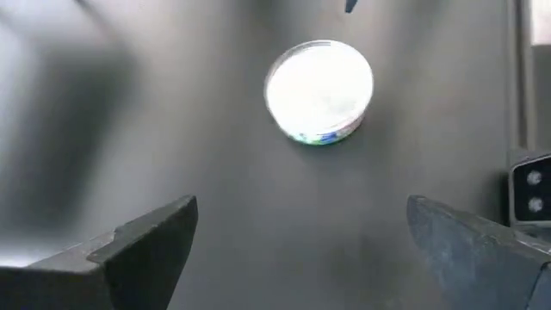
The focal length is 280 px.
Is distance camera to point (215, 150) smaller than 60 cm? Yes.
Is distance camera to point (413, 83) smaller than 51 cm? Yes.
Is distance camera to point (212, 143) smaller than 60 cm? Yes.
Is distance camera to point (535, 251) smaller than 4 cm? No.
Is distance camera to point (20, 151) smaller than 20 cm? No.
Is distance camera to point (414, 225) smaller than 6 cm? No.
